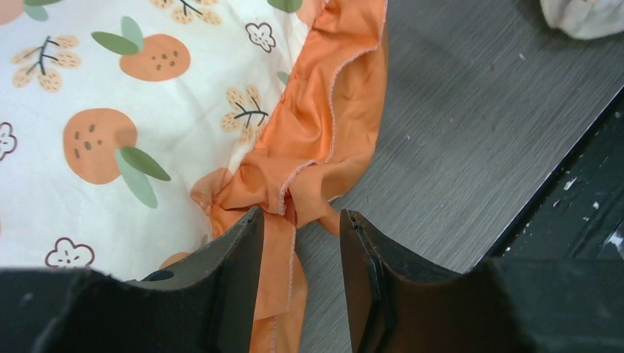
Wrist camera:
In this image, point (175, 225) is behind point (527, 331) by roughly 14.3 cm.
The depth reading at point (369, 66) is 25.7 cm.
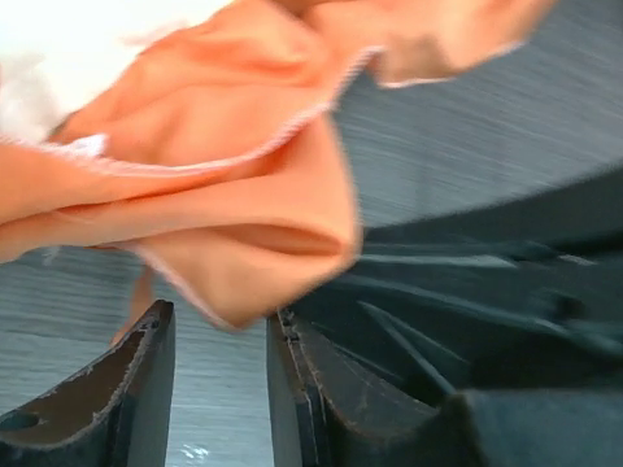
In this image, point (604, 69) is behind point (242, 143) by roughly 33.8 cm.
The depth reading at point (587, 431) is 3.6 cm.
